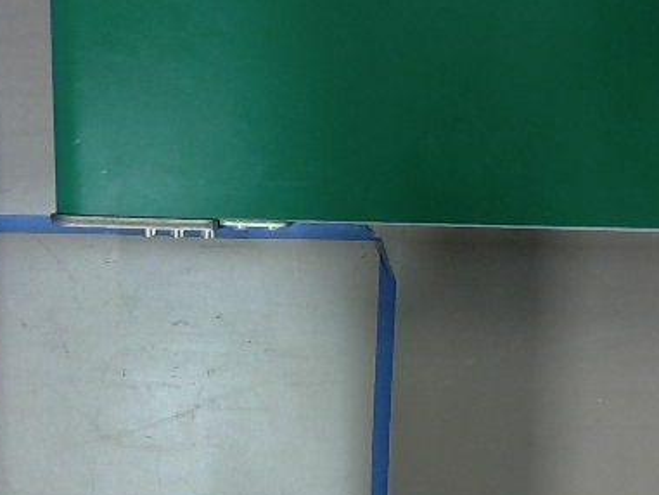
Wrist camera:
What depth does the camera see the point at [319, 398] at? (Unit: centimeters) Round it. Tell me briefly.

Close to 46 centimeters.

Straight-line distance, the point at [31, 248] to the point at [353, 263]? (Unit: centimeters) Round it. Tell me briefly.

Around 18 centimeters.

The point at [284, 94] or the point at [435, 343]: which one is farther away from the camera? Tell me briefly.

The point at [435, 343], by depth.

